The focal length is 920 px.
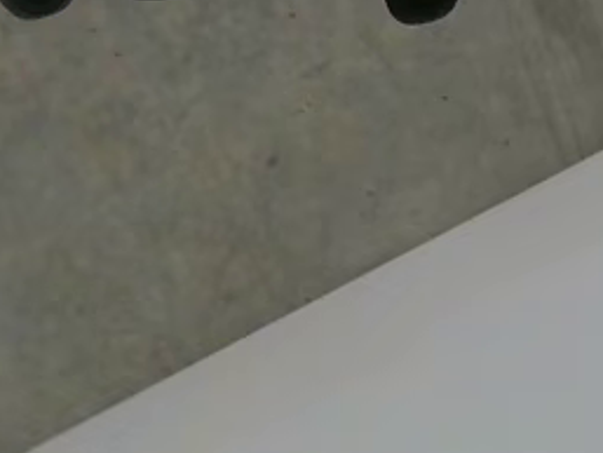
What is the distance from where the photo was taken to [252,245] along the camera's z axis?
0.640 m

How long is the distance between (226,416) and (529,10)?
356 millimetres

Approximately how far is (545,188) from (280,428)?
284 millimetres

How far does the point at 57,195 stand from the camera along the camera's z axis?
2.003 ft

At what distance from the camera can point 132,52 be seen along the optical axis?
1.988ft

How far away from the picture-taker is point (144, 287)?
0.630 meters

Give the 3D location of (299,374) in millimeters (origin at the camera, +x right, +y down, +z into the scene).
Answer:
(-1, 87, 543)

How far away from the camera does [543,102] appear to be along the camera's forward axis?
0.667m

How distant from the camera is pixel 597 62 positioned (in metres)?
0.671

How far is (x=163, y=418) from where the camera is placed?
1.889 feet

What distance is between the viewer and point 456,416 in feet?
1.359

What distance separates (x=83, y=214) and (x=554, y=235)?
0.301 metres

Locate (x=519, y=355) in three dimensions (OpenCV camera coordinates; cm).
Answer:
(10.7, 6.3, 44.0)

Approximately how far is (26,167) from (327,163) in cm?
19.1

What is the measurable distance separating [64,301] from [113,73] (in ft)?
0.491

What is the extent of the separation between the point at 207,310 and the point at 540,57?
0.982 feet

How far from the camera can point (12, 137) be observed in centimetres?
60.0

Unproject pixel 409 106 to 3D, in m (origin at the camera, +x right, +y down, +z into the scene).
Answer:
(0.077, -0.084, 0.648)
